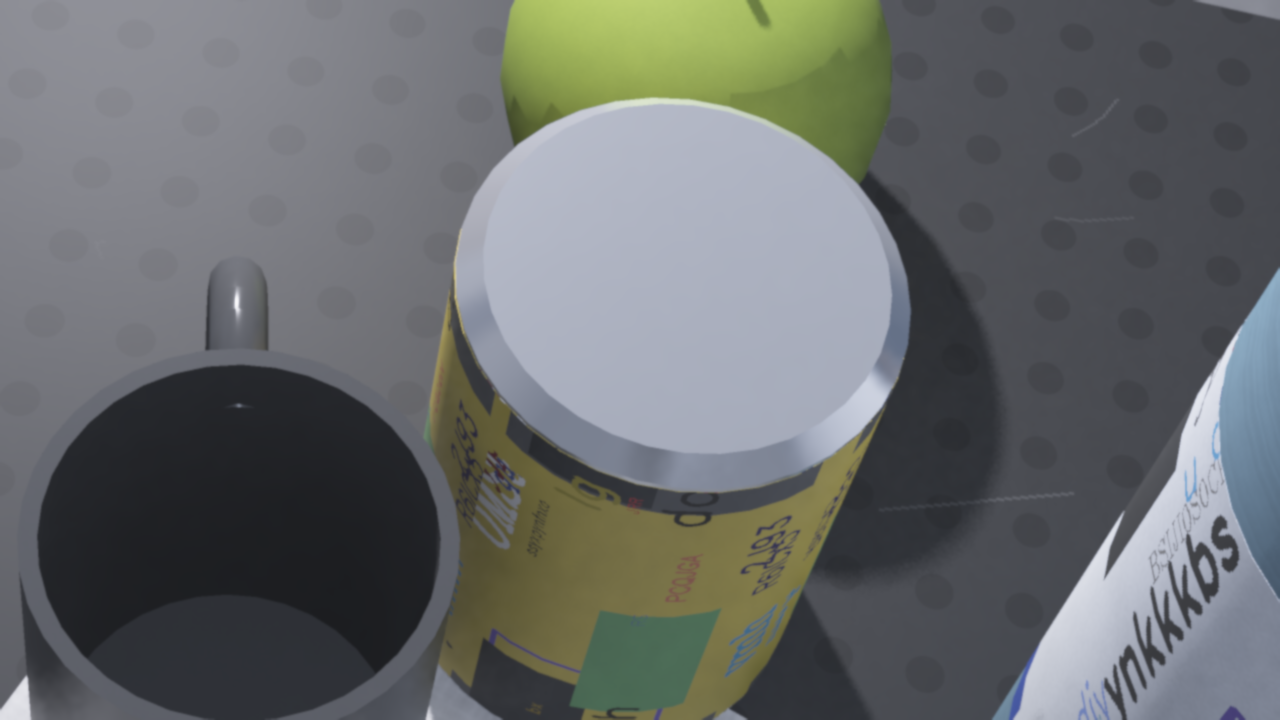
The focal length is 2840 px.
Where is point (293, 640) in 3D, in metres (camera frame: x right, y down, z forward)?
(-0.064, 0.052, 0.525)

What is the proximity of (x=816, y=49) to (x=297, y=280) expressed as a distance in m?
0.116

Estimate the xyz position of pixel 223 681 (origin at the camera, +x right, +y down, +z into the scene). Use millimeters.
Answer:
(-76, 59, 518)

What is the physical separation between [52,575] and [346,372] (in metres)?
0.107

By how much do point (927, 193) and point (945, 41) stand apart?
42 mm

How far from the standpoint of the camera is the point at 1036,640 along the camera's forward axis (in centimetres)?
55.3

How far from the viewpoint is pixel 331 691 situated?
52.1 cm

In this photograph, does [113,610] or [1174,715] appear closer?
[1174,715]

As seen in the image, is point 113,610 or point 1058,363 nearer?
point 113,610

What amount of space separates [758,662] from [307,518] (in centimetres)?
8.8

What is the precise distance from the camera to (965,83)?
2.039ft

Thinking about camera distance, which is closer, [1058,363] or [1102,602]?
[1102,602]

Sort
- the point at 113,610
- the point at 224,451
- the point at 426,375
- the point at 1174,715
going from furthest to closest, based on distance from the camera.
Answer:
the point at 426,375 → the point at 113,610 → the point at 224,451 → the point at 1174,715

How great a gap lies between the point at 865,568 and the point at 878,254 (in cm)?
11.3

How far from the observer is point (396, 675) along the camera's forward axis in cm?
43.2

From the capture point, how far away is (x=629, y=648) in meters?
0.485

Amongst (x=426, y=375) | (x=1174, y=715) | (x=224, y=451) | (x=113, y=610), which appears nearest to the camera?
(x=1174, y=715)

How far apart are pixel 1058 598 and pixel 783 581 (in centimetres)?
9.4

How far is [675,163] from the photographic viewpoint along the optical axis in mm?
462

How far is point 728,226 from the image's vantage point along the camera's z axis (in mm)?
458

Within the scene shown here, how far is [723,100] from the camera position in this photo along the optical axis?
529 mm

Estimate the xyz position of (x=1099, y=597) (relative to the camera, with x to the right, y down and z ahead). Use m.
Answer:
(0.072, 0.037, 0.448)

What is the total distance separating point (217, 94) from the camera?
0.590 meters
